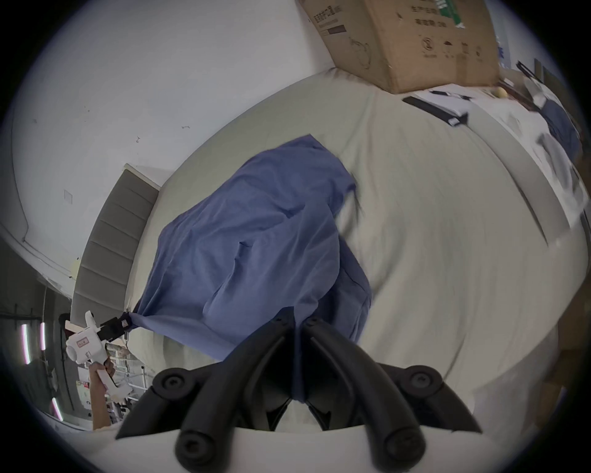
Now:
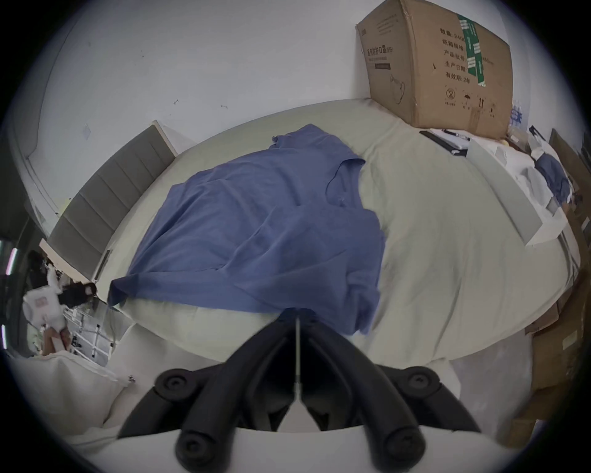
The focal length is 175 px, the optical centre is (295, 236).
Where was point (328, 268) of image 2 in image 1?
hidden
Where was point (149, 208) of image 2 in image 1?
[148, 261]
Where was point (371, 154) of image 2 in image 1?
[350, 154]
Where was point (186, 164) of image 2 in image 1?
[168, 199]
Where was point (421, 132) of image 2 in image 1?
[405, 100]
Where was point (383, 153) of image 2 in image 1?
[365, 148]
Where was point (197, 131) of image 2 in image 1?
[170, 159]
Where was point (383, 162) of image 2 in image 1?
[367, 165]
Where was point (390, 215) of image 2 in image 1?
[384, 256]
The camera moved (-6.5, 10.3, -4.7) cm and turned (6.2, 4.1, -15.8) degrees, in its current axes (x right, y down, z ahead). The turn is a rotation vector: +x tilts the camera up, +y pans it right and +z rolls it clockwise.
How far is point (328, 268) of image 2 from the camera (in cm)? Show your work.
In image 1: hidden, so can't triangulate
Depth by eye: about 20.2 cm
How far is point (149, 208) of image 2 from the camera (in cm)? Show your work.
In image 1: (148, 261)
Lens distortion: too large to triangulate
Depth by eye: about 57.2 cm
